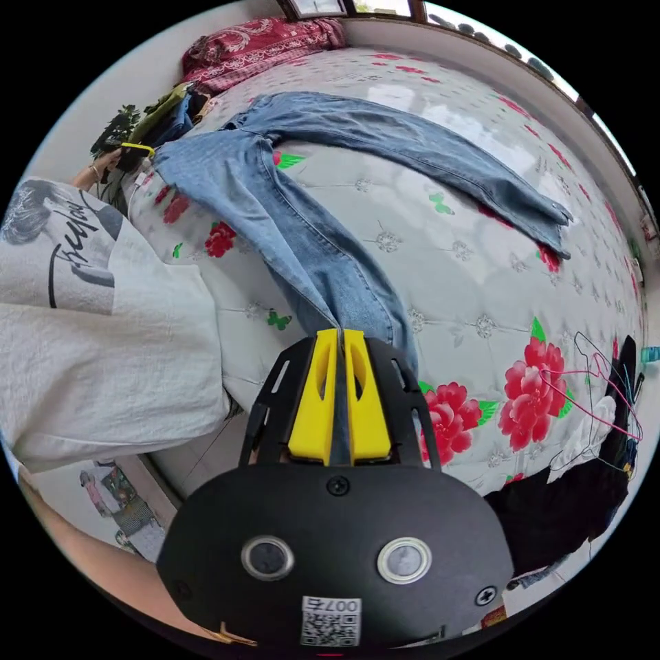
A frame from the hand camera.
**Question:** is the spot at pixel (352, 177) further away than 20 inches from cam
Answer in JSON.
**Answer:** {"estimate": false}

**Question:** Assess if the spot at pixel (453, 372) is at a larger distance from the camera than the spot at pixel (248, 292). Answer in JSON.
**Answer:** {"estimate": false}

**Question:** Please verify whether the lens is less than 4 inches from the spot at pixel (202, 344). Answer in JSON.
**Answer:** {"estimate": false}

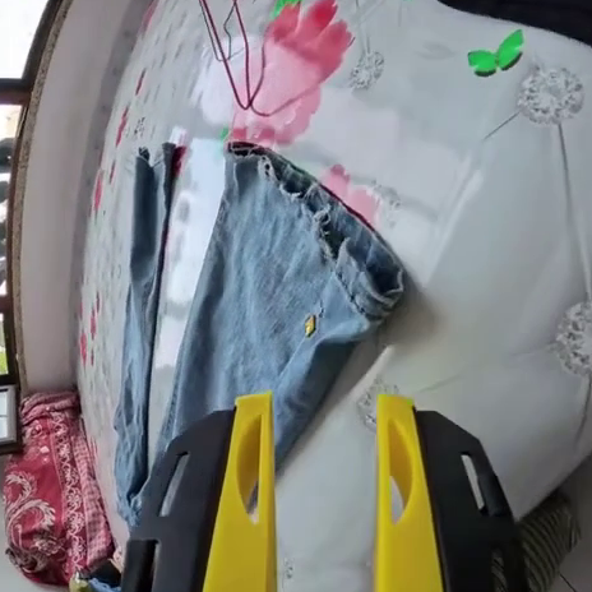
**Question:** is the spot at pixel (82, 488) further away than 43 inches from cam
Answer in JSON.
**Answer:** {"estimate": true}

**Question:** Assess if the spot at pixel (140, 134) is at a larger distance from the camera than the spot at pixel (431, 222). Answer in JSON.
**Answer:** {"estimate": true}

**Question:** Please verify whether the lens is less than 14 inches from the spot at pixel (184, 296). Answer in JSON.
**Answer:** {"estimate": false}

